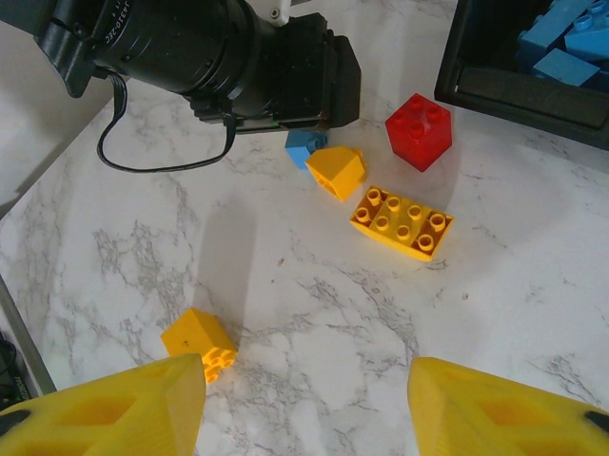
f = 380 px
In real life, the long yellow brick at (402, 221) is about 6.2cm long.
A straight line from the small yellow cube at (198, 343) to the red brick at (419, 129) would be 20.8cm long.
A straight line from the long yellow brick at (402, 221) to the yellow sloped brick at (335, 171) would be 6.1cm long.
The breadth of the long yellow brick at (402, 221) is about 3.4cm.
